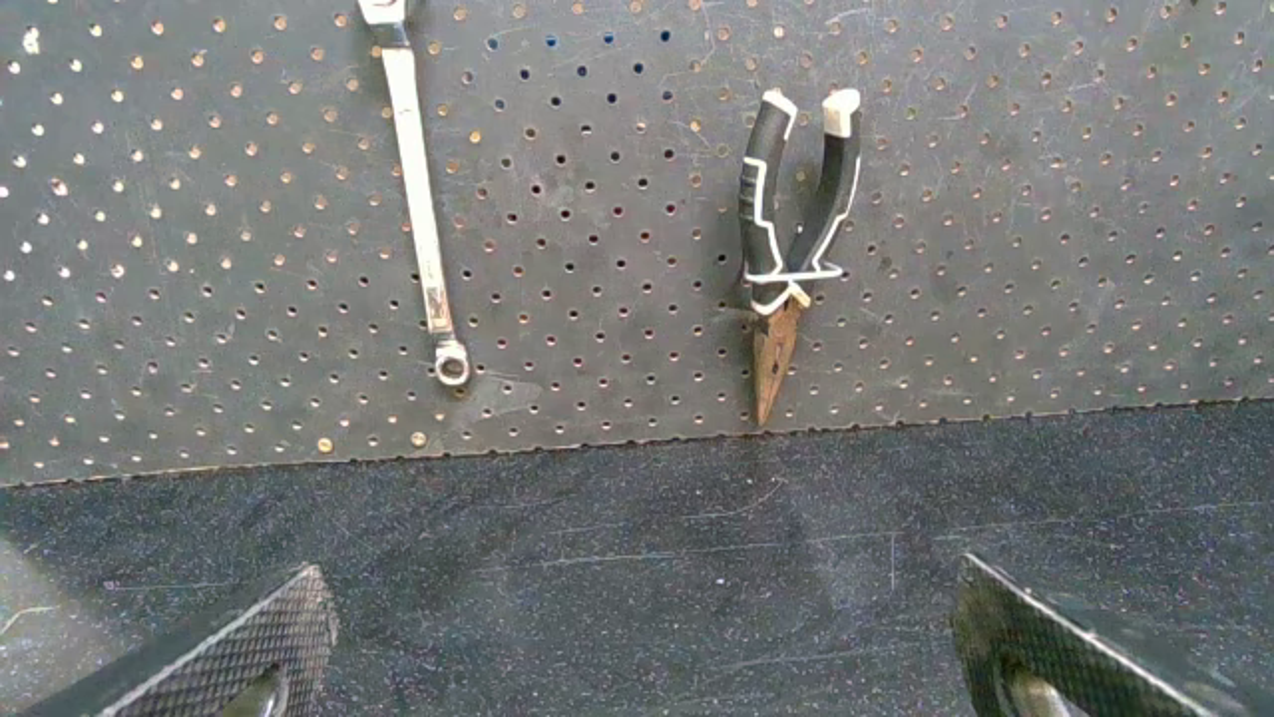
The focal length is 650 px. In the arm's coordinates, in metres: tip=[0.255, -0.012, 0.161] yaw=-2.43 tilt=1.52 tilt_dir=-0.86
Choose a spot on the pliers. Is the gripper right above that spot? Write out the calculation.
Pliers: at (777, 269)
Going straight down, the gripper lands: below the image
Gap right in the image ≈ 0.057 m
Gap up in the image ≈ 0.225 m
Image right, in the arm's axes = (cos(yaw), sin(yaw)) = (cos(-2.43), sin(-2.43)) = (-0.757, -0.653)
Image up, in the arm's axes = (-sin(yaw), cos(yaw)) = (0.653, -0.757)
Move = gap right × image right + gap up × image up = 0.057 × (-0.757, -0.653) + 0.225 × (0.653, -0.757) = (0.104, -0.208) m
Target = tip + move = (0.255, -0.012) + (0.104, -0.208) = (0.359, -0.220) m
Length of the move = √(0.104² + (-0.208)²) = 0.233 m
Lined up (within 0.02 m)? 0.233 ≥ 0.02, so no
